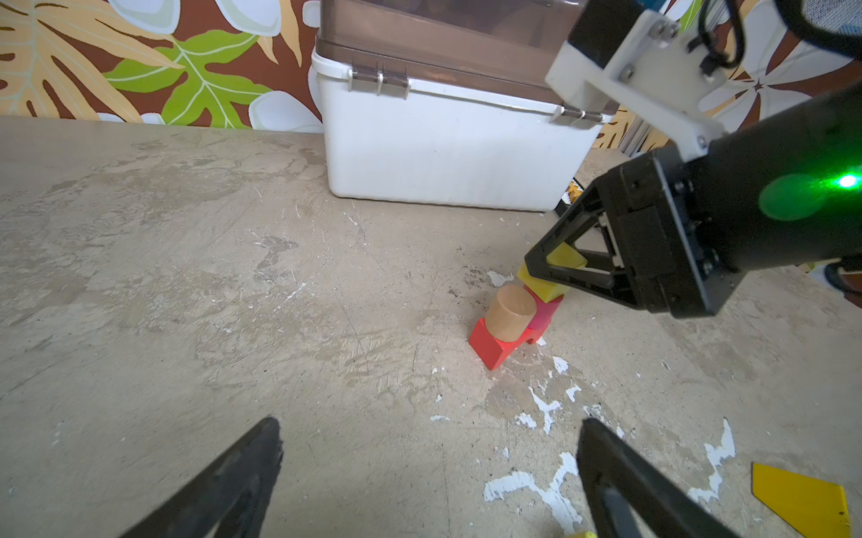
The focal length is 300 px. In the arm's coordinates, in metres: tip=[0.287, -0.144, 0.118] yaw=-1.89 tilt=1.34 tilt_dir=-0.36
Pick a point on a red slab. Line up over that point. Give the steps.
Red slab: at (490, 347)
Spot straight below the gripper: (386, 527)
Error right in the image ~ 0.068 m
Error up in the image ~ 0.101 m
Image right, in the arm's axes = (cos(yaw), sin(yaw)) = (cos(-1.89), sin(-1.89)) = (-0.314, -0.949)
Image up, in the arm's axes = (-sin(yaw), cos(yaw)) = (0.949, -0.314)
Move = error right * image right + error up * image up = 0.068 * (-0.314, -0.949) + 0.101 * (0.949, -0.314) = (0.074, -0.096) m
Target = tip + move = (0.287, -0.144) + (0.074, -0.096) = (0.361, -0.240) m
Distance to move = sqrt(0.074**2 + (-0.096)**2) = 0.121 m
Lined up before moving (within 0.02 m)? 0.121 >= 0.02, so no
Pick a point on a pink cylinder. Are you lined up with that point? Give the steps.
Pink cylinder: at (546, 312)
Spot straight below the gripper: (386, 527)
Error right in the image ~ 0.103 m
Error up in the image ~ 0.114 m
Image right, in the arm's axes = (cos(yaw), sin(yaw)) = (cos(-1.89), sin(-1.89)) = (-0.314, -0.949)
Image up, in the arm's axes = (-sin(yaw), cos(yaw)) = (0.949, -0.314)
Move = error right * image right + error up * image up = 0.103 * (-0.314, -0.949) + 0.114 * (0.949, -0.314) = (0.076, -0.134) m
Target = tip + move = (0.287, -0.144) + (0.076, -0.134) = (0.363, -0.278) m
Distance to move = sqrt(0.076**2 + (-0.134)**2) = 0.154 m
Lined up (within 0.02 m)? 0.154 >= 0.02, so no
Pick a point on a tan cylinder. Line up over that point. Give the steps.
Tan cylinder: at (508, 312)
Spot straight below the gripper: (386, 527)
Error right in the image ~ 0.067 m
Error up in the image ~ 0.100 m
Image right, in the arm's axes = (cos(yaw), sin(yaw)) = (cos(-1.89), sin(-1.89)) = (-0.314, -0.949)
Image up, in the arm's axes = (-sin(yaw), cos(yaw)) = (0.949, -0.314)
Move = error right * image right + error up * image up = 0.067 * (-0.314, -0.949) + 0.100 * (0.949, -0.314) = (0.074, -0.095) m
Target = tip + move = (0.287, -0.144) + (0.074, -0.095) = (0.361, -0.239) m
Distance to move = sqrt(0.074**2 + (-0.095)**2) = 0.120 m
Lined up before moving (within 0.02 m)? 0.120 >= 0.02, so no
